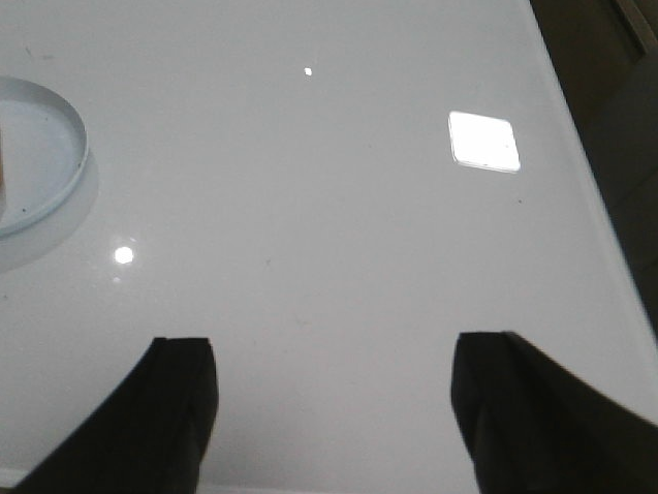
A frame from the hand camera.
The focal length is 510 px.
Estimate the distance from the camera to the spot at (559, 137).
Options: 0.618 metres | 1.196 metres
0.618 metres
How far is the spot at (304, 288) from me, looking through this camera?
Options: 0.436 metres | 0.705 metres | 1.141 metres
0.436 metres
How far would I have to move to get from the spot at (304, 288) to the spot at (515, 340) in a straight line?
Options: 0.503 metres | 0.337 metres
0.337 metres
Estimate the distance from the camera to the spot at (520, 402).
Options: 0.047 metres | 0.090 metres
0.090 metres
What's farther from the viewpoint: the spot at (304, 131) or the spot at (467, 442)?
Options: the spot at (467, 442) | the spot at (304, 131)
the spot at (304, 131)
